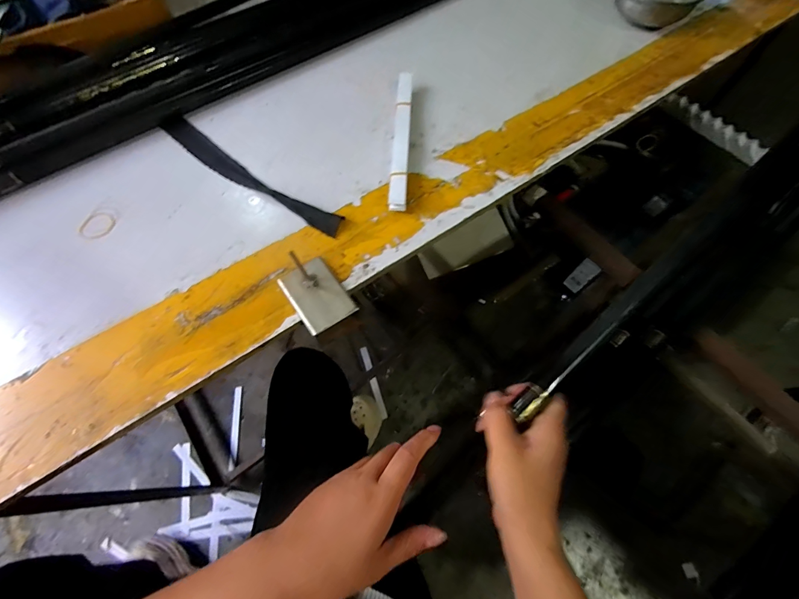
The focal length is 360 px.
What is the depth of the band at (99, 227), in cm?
45.1
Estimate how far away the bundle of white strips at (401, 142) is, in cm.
49.4
